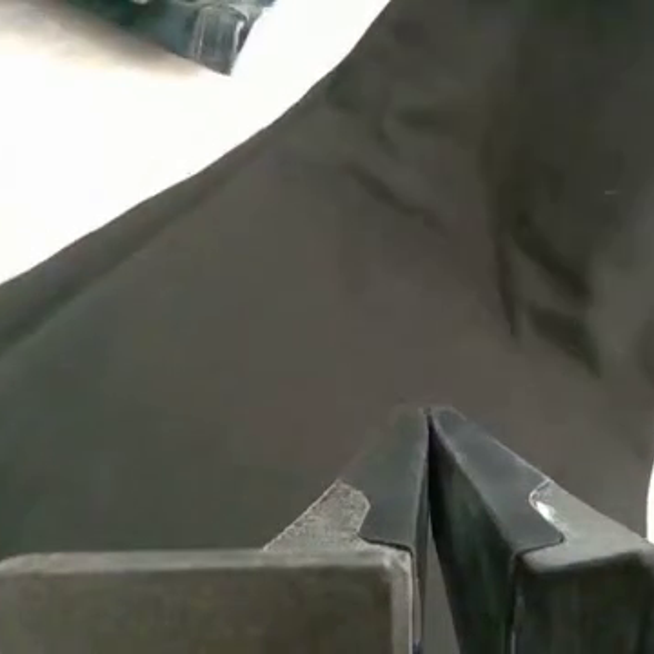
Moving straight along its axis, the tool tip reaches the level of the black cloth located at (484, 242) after 185 mm.
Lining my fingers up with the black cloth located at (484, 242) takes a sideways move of 44 mm to the right.
